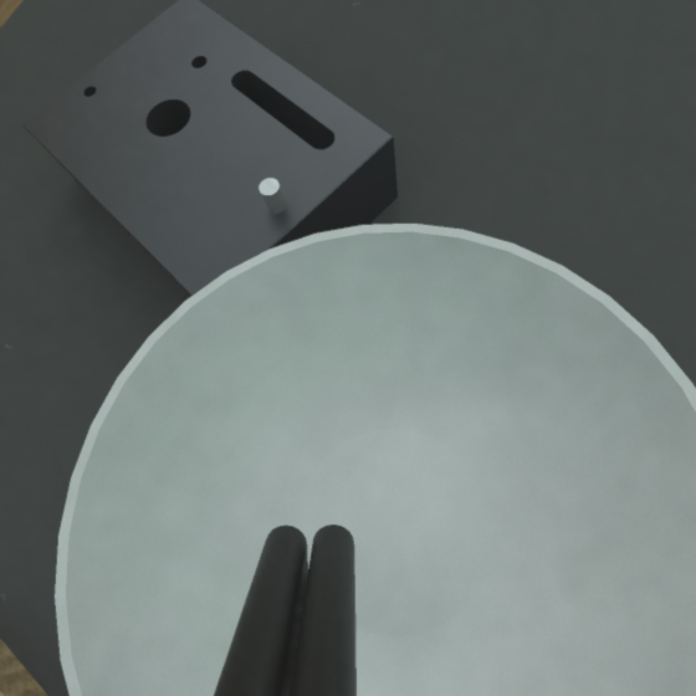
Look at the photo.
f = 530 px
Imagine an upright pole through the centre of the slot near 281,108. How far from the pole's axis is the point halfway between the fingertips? 17.3 cm
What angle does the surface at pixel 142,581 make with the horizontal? 62°
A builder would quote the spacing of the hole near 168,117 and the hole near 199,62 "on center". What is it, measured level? 3.1 cm
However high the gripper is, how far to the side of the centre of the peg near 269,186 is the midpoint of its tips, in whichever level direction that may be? 12.7 cm
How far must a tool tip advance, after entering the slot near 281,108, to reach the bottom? 2.1 cm
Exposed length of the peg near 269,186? 1.1 cm
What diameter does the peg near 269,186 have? 0.7 cm
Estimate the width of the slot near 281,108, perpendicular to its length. 1.0 cm
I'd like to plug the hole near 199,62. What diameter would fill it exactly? 0.7 cm
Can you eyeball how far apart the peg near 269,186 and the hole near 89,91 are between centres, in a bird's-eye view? 11.1 cm
